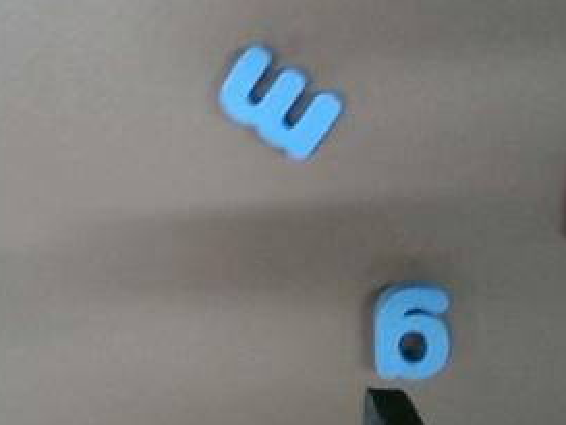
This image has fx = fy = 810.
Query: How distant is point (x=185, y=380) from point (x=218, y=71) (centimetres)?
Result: 11.3
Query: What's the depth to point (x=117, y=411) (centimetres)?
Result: 30.0
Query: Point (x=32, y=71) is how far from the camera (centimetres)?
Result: 26.5
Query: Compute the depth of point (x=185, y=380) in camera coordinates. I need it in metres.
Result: 0.297
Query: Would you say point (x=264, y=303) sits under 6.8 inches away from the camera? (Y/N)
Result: N
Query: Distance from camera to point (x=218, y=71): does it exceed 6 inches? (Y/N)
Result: Y
